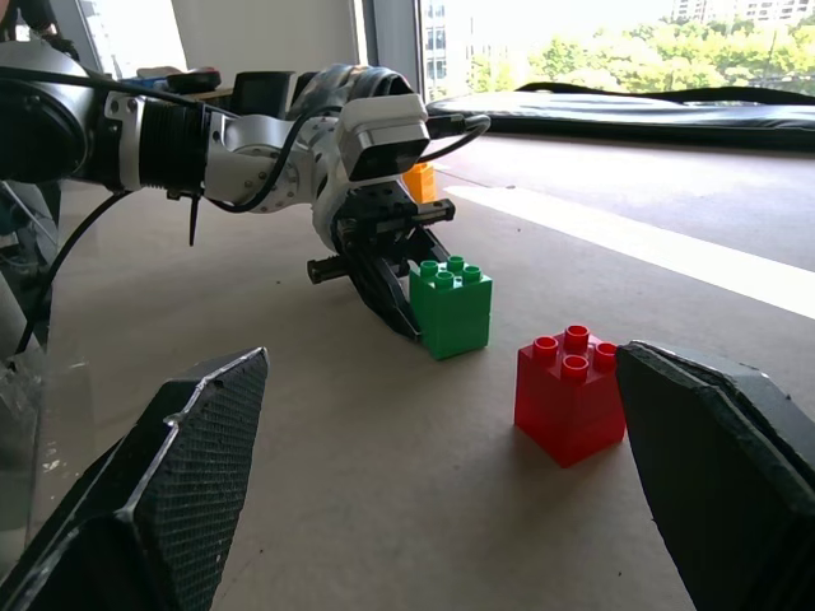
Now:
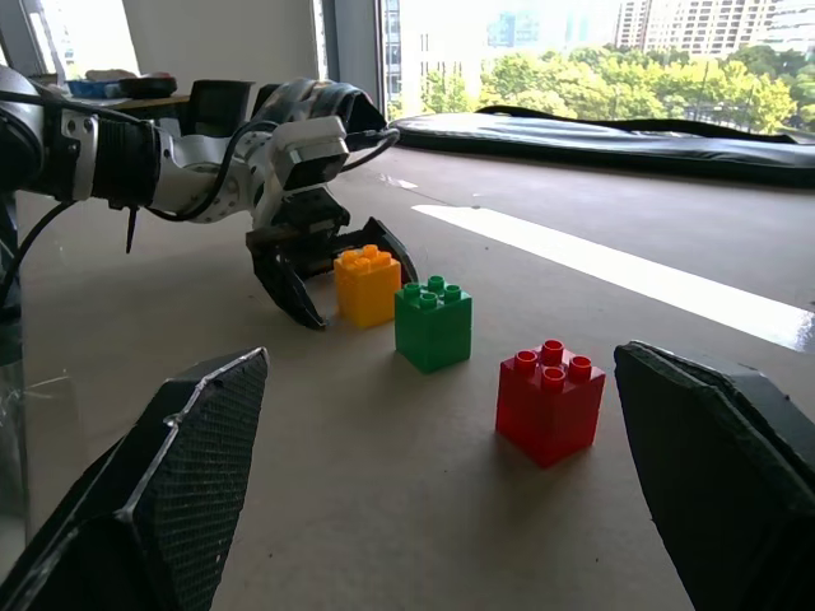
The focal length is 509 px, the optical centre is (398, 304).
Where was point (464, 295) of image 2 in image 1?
[484, 278]
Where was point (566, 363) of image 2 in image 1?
[591, 350]
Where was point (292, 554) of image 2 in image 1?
[285, 551]
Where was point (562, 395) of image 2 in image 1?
[584, 385]
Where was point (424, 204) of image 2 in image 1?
[456, 185]
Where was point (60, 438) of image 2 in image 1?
[71, 423]
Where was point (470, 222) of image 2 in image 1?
[503, 202]
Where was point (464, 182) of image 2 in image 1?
[500, 163]
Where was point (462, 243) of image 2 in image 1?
[493, 225]
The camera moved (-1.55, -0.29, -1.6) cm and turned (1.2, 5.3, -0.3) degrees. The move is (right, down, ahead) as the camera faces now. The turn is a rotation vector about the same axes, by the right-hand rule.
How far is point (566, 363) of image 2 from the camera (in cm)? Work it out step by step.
Same point in image 1: (591, 350)
Lens distortion: small
With the camera's turn undone = (591, 350) rotated by (-1.2, -5.3, 0.3) degrees = (539, 360)
Shift in x = 539 - 566 = -27 px
Pixels from centre = 539 - 398 = 141 px
Depth = (focal length × move right - pixels from centre × move ahead) / shift = (509 × (-1.55) - 141 × (-1.6)) / (-27) = (-788.95 - (-225.6)) / (-27) = -563.35 / (-27) = 20.9 cm
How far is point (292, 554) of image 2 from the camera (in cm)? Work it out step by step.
Same point in image 1: (285, 551)
Lens distortion: small
With the camera's turn undone = (285, 551) rotated by (-1.2, -5.3, 0.3) degrees = (232, 570)
Shift in x = 232 - 292 = -60 px
Pixels from centre = 232 - 398 = -166 px
Depth = (focal length × move right - pixels from centre × move ahead) / shift = (509 × (-1.55) - (-166) × (-1.6)) / (-60) = (-788.95 - 265.6) / (-60) = -1054.55 / (-60) = 17.6 cm
